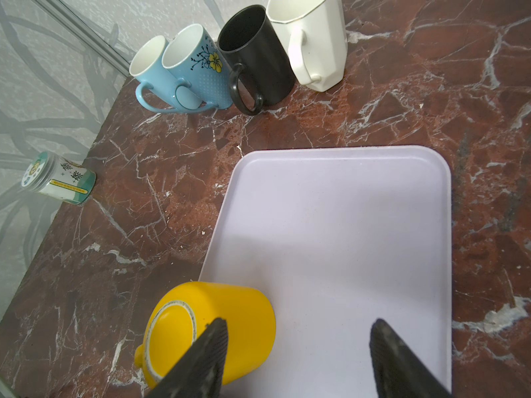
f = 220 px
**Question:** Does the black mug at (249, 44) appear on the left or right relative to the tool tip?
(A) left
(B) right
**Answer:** A

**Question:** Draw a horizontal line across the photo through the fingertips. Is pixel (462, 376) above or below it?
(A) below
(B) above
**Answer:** A

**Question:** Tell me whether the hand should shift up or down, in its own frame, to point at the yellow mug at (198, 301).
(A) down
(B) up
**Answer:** A

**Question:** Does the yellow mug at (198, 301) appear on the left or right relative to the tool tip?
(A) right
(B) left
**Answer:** B

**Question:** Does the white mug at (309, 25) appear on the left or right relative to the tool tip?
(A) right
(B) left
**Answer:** A

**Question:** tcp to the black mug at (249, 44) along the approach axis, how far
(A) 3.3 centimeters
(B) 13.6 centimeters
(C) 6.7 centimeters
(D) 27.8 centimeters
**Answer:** D

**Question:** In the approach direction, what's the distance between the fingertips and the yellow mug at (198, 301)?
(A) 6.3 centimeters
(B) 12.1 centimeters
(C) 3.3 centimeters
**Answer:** A

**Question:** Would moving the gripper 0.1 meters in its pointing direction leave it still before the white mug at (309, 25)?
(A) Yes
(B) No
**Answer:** A

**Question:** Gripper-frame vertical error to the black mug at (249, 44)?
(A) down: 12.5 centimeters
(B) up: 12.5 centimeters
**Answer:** B

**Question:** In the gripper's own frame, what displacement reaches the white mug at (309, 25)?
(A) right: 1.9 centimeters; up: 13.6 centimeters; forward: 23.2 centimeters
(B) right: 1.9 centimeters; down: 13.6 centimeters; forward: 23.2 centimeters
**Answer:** A

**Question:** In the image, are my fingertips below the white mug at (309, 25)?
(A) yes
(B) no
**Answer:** A

